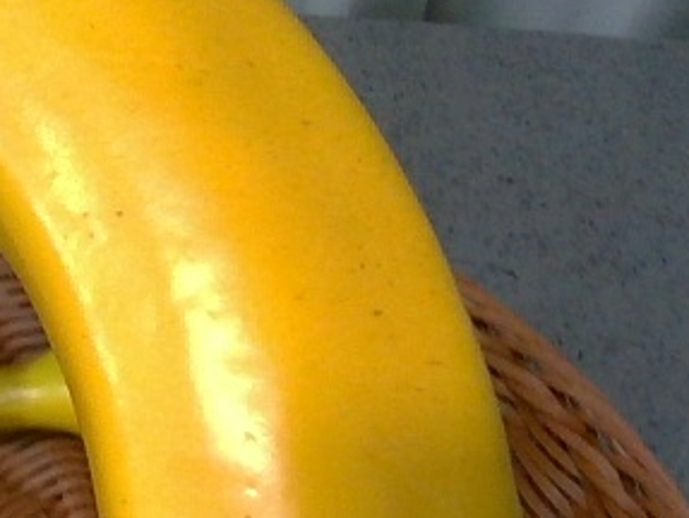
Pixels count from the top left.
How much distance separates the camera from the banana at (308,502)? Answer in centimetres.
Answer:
6.8
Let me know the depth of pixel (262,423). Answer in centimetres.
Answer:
6.9
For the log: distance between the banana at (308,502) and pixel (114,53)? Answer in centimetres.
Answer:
3.8
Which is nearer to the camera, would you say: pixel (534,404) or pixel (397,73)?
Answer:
pixel (534,404)
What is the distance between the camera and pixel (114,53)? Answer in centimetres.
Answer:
7.6
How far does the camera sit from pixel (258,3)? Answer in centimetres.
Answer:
8.4
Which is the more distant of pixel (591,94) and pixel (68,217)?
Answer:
pixel (591,94)
